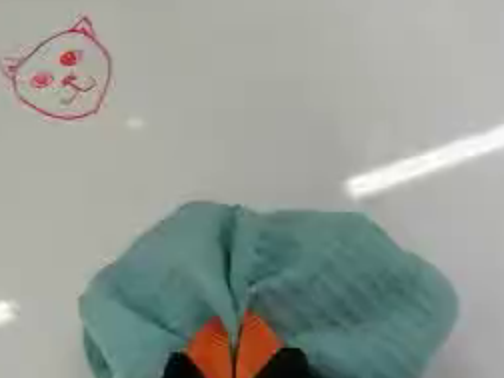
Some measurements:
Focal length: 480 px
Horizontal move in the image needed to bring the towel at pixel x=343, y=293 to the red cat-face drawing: left.
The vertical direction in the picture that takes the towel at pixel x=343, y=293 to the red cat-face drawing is up.
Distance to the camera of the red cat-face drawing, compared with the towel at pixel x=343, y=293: farther.
